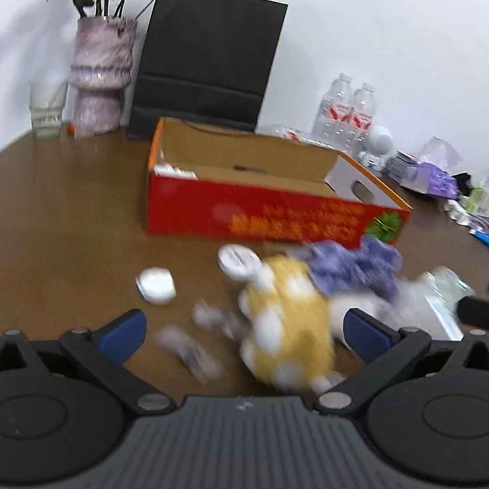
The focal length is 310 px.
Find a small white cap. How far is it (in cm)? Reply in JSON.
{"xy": [156, 285], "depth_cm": 24.2}
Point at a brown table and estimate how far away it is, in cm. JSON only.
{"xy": [40, 223], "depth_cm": 28.3}
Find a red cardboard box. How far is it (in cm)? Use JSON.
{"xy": [273, 215], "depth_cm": 32.9}
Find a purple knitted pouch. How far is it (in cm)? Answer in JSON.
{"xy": [351, 266], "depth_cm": 20.2}
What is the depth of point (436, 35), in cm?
62.1
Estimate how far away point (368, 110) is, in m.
0.687
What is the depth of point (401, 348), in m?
0.079
